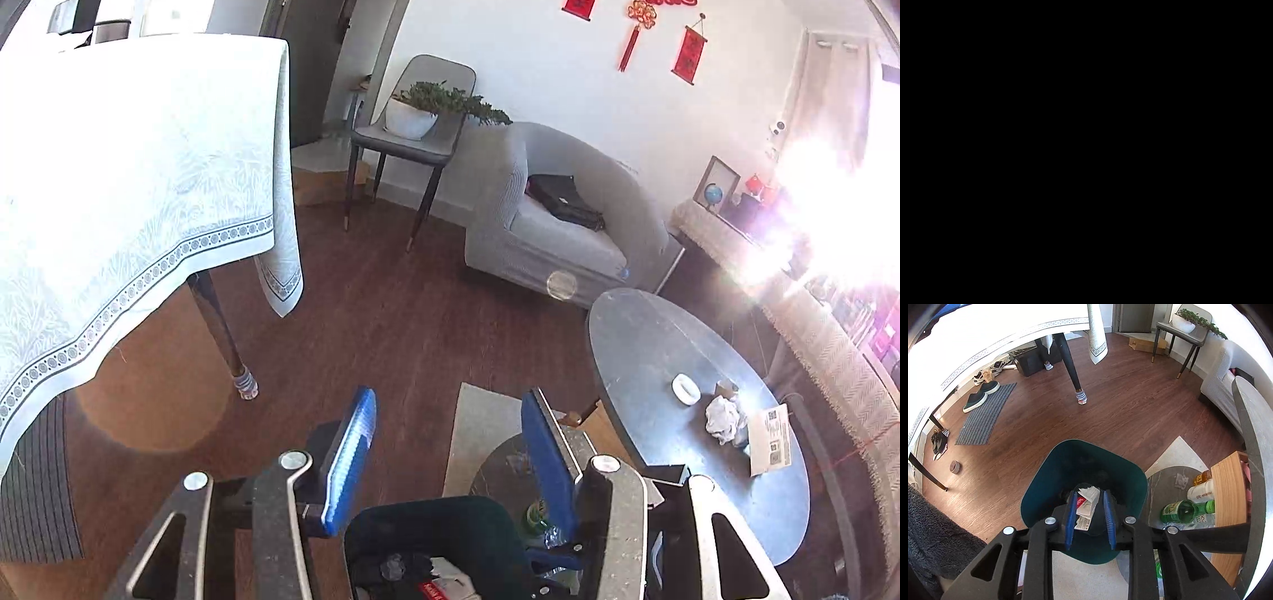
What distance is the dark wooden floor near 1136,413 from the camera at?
about 70.3 cm
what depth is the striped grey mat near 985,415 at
about 74.3 cm
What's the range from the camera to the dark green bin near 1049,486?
about 35.2 cm
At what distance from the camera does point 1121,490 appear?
about 41.4 cm
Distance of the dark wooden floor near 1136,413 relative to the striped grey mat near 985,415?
about 98.0 cm
